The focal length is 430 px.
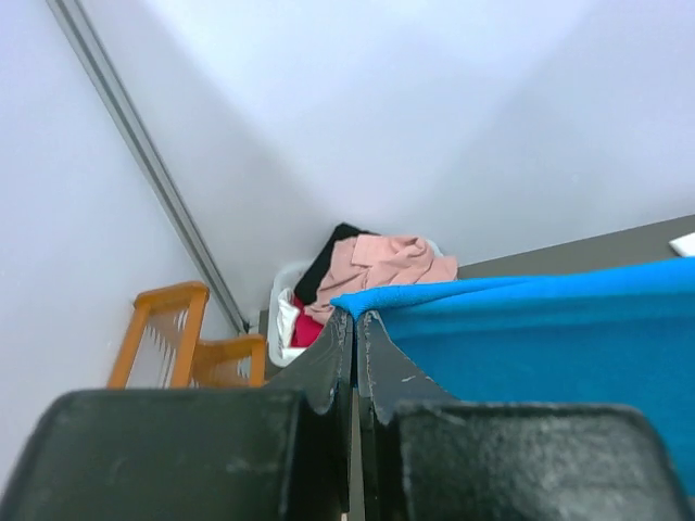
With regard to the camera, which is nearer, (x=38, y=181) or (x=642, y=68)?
(x=38, y=181)

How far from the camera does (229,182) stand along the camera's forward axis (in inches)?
30.86

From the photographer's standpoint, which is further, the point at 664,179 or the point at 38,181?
the point at 664,179

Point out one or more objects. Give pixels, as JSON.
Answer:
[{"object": "blue cloth", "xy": [544, 335]}]

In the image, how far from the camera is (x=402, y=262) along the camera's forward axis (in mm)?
790

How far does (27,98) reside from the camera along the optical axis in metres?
0.486

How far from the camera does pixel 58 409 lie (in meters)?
0.034

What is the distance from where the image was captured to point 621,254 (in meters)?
0.911

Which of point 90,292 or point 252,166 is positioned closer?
point 90,292

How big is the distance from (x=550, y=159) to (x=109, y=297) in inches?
31.61

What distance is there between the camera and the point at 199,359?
26.58 inches

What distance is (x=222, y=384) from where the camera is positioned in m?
0.734

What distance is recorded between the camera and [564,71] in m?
0.728

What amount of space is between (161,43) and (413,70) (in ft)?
1.292

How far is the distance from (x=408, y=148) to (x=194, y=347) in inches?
19.89

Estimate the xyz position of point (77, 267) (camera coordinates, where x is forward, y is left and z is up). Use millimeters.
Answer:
(507, 333, -8)

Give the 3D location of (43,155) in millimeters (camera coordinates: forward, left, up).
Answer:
(491, 362, 124)

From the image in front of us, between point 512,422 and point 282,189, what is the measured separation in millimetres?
800
